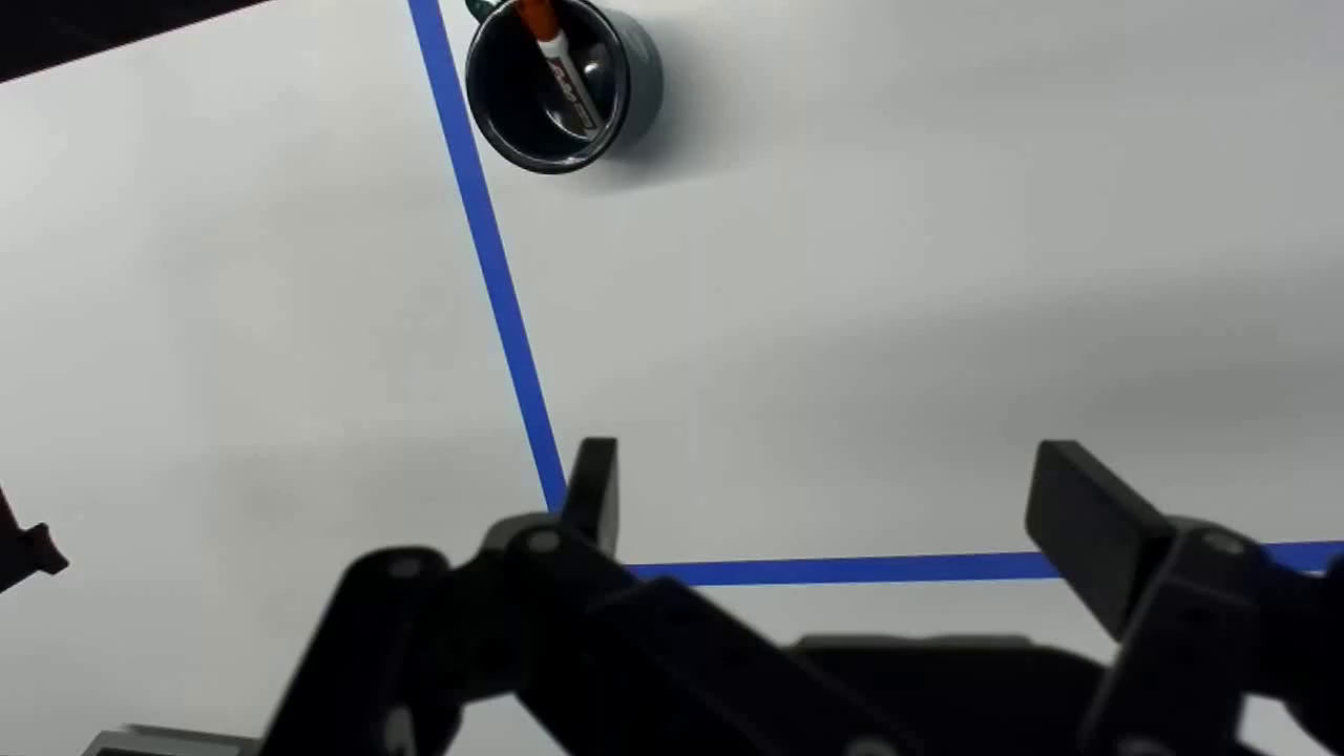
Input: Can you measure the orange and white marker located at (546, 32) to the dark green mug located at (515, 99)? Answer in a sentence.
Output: The distance is about 2.8 inches.
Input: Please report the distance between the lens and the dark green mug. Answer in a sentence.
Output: It's roughly 19.5 inches from the lens.
